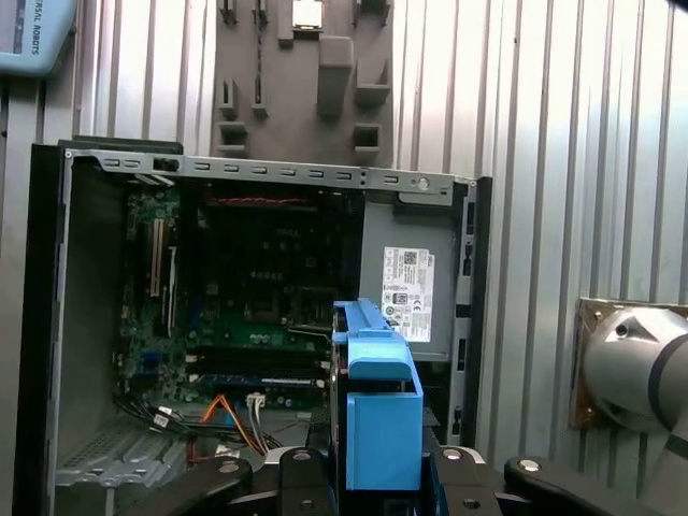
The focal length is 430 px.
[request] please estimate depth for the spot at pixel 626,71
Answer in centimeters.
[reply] around 53.6 centimeters
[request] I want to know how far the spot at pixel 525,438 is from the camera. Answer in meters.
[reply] around 0.529 meters
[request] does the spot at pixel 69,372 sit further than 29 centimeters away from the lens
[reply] yes
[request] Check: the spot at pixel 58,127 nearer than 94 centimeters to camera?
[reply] yes
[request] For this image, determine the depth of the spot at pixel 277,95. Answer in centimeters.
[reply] around 49.8 centimeters
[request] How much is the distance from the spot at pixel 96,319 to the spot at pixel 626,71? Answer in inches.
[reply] around 27.0 inches
